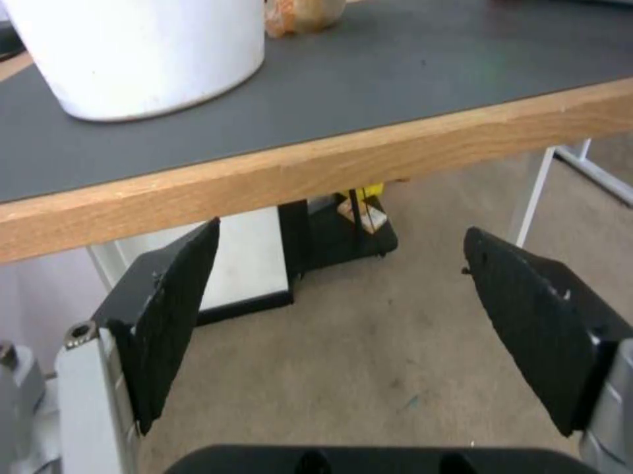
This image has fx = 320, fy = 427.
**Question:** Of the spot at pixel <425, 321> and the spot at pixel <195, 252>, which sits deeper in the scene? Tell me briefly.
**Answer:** It's the spot at pixel <425, 321>.

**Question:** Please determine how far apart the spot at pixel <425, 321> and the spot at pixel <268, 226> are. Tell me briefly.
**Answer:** Roughly 56.2 centimeters in a straight line.

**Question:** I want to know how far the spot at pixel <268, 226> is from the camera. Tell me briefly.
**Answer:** That's 106.8 centimeters.

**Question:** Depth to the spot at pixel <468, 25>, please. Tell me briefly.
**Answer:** Roughly 36.0 centimeters.

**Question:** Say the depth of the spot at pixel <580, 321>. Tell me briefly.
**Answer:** Its depth is about 7.7 centimeters.

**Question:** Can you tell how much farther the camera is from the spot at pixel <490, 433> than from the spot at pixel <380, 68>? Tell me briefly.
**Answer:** I'd say 53.0 centimeters.

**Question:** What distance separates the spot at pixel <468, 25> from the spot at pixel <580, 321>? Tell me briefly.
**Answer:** 36.0 centimeters

